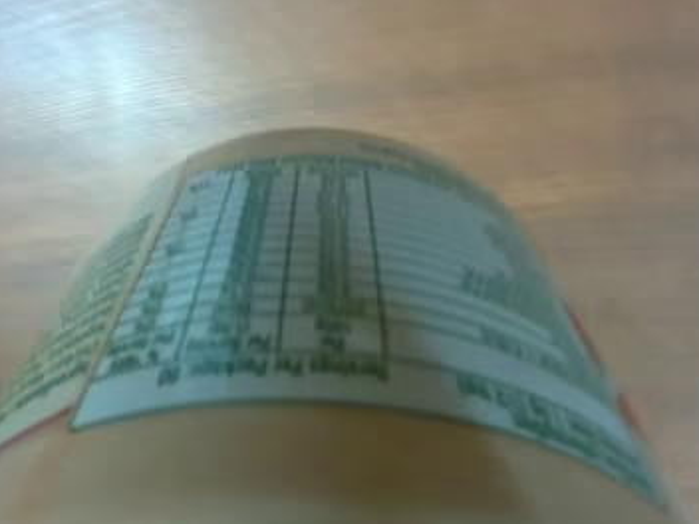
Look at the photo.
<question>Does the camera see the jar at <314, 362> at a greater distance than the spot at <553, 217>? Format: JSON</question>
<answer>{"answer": false}</answer>
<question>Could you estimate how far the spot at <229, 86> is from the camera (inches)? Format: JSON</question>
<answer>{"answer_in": 10.5}</answer>
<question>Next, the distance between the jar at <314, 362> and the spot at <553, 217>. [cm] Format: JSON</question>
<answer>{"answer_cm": 21.7}</answer>
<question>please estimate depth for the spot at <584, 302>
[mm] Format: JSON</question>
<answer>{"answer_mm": 265}</answer>
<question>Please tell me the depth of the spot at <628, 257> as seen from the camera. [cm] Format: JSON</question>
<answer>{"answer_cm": 25.6}</answer>
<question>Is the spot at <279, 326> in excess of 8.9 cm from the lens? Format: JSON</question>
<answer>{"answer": false}</answer>
